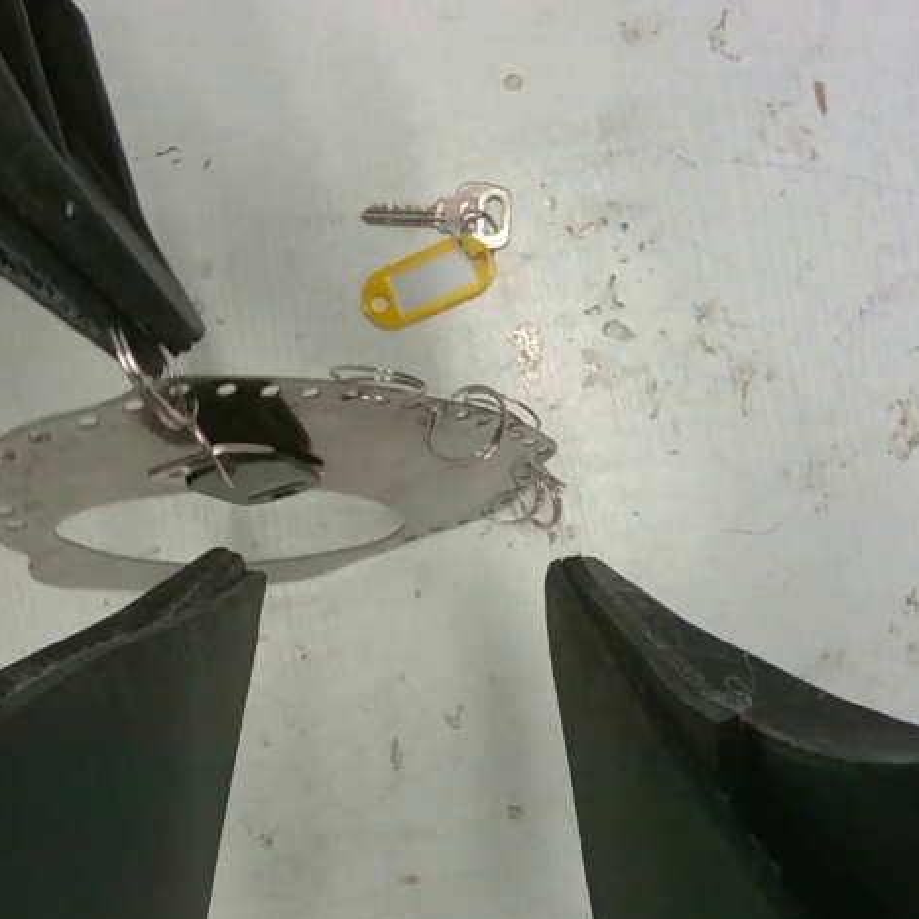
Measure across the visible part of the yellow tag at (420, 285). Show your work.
True size ≈ 4.9 cm
Edges: (365, 310), (491, 255)
Apparent size = sqrt((491 - 365)^2 + (310 - 255)^2) = 137 px
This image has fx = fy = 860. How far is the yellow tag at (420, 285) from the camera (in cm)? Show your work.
Depth = focal length * true size / apparent size = 860 * 4.9 / 137 = 30.8 cm
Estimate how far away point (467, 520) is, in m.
0.295
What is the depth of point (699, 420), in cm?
29.8
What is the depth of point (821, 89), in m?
0.304
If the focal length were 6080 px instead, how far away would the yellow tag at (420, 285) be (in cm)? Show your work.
Depth = focal length * true size / apparent size = 6080 * 4.9 / 137 = 217.5 cm
